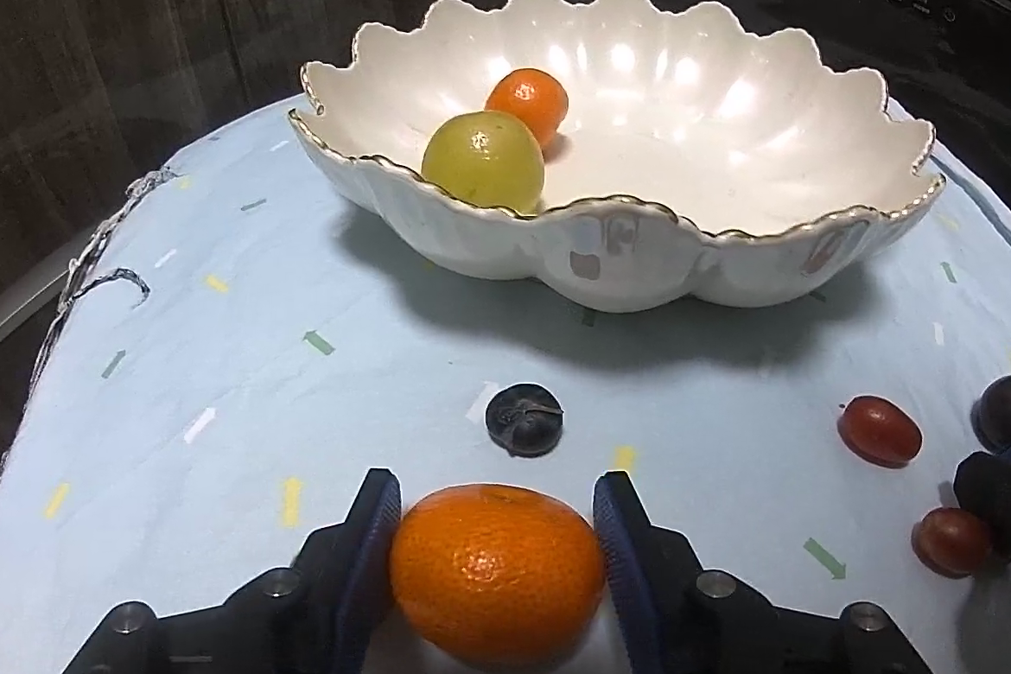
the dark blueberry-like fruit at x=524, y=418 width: 2.2 centimetres
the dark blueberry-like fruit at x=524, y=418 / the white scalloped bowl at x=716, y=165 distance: 18.4 centimetres
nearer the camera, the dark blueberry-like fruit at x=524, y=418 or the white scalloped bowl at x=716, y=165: the dark blueberry-like fruit
